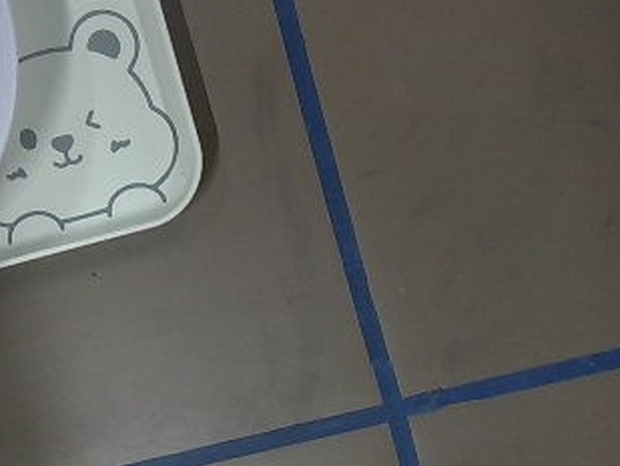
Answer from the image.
### What's the distance to pixel (552, 314) from the camera position?
45.5 cm

### does pixel (65, 181) sit further than 100 cm away from the lens
no

### What depth does the camera see pixel (31, 93) at?
47.8 cm

### Can you tell how far pixel (81, 15) is from the camera?
46.8 cm

### 100 cm — is pixel (221, 282) closer than that to the camera?
yes

### Less than 20 cm between the lens and pixel (516, 296)?
no

